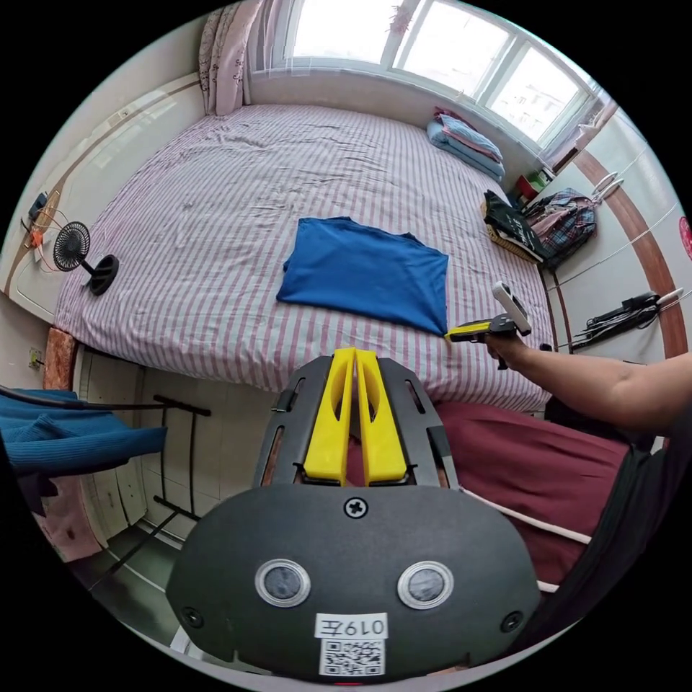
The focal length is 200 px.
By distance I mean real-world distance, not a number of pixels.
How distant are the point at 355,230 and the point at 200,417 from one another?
1.283 meters

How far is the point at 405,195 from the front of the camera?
0.776m

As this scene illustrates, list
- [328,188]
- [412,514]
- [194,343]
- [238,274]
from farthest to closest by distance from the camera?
1. [328,188]
2. [238,274]
3. [194,343]
4. [412,514]

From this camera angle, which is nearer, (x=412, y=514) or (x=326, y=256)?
(x=412, y=514)

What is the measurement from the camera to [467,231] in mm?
799

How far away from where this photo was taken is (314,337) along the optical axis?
0.556 m

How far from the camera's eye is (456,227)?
789 mm

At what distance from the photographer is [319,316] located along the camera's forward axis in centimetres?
57.3

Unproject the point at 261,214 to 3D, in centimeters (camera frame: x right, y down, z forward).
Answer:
(-33.5, -52.5, 63.5)

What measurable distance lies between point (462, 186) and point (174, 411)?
2302 mm

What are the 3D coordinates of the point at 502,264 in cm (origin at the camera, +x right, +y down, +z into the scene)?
(77.3, -43.3, 78.5)

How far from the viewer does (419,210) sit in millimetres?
770

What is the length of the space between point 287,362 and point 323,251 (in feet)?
1.235

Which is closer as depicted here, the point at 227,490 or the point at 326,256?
the point at 326,256

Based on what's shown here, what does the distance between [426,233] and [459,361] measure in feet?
1.797

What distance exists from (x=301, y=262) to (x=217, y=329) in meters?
0.332

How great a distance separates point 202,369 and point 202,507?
1.103 meters

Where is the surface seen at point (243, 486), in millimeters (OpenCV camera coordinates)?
(-621, 798, 943)

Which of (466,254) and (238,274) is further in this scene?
(466,254)

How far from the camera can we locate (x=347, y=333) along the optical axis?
0.572 m

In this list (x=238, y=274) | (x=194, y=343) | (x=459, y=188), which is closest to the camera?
(x=194, y=343)

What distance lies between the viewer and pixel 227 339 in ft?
1.689

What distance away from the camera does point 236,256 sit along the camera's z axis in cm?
58.3
